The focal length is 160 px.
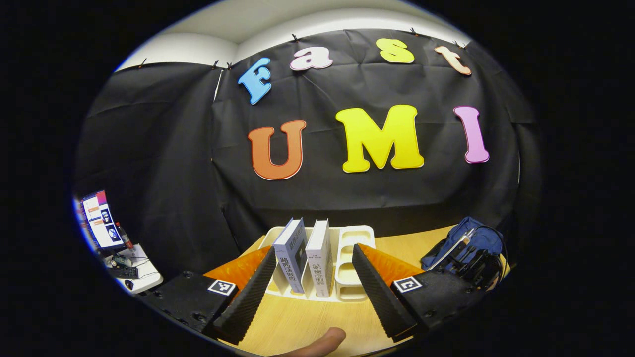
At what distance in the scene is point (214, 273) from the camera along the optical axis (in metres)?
0.073

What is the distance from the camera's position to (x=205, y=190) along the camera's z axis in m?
0.680

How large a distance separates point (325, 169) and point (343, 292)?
1.549 feet

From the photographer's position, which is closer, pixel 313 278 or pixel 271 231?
pixel 313 278

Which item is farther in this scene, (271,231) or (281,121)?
(281,121)

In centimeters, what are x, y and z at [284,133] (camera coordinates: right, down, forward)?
(-13.5, -22.6, 62.1)

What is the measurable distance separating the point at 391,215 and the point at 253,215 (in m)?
0.647

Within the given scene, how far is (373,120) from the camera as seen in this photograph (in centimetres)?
52.1

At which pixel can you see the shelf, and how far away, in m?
[341,259], 0.317 m

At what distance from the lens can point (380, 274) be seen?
8.3 cm

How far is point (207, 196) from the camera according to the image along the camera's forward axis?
68.6 centimetres

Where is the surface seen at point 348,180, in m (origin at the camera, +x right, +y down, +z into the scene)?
(0.119, 0.000, 0.581)

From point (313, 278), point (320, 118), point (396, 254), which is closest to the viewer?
point (313, 278)

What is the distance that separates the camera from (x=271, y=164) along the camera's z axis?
2.121 ft

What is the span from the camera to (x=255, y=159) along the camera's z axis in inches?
26.05

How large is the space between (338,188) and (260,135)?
1.415 feet

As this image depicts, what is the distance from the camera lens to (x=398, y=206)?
54.3 cm

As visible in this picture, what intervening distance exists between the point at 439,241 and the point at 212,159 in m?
1.182
